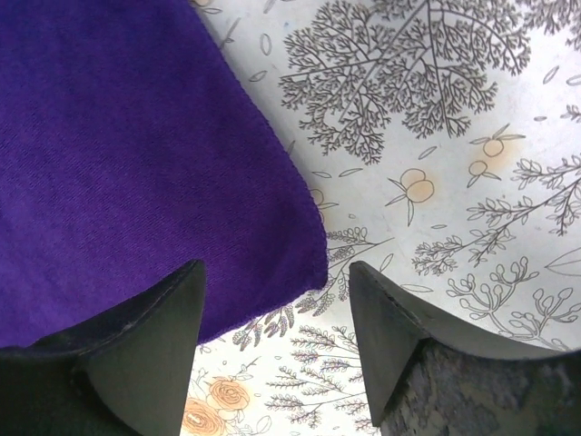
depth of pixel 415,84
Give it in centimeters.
Roughly 14.5 centimeters
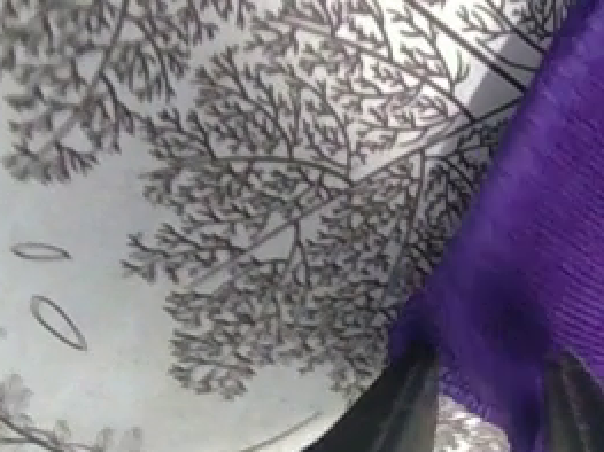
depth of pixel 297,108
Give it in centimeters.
Roughly 12.2 centimeters
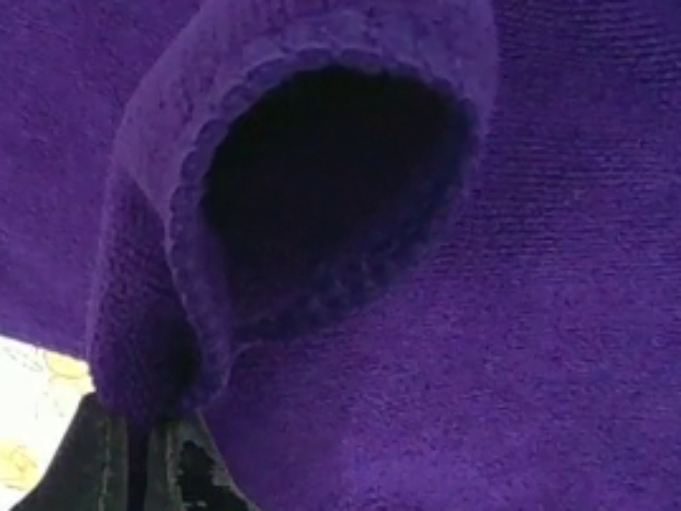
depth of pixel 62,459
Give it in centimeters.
Roughly 11.2 centimeters
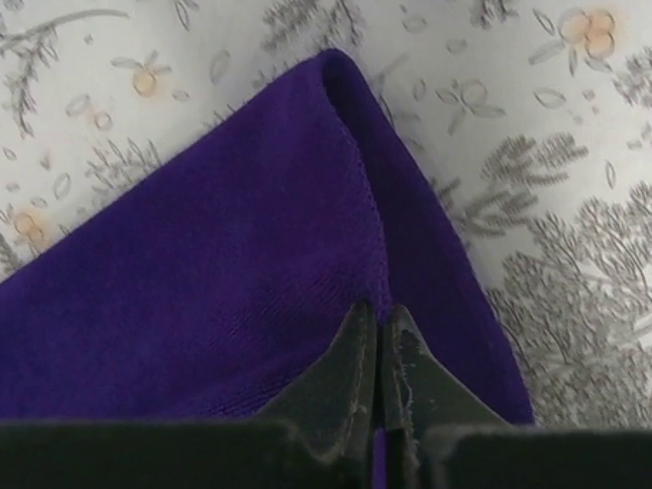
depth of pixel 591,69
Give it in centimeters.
Roughly 18.6 centimeters
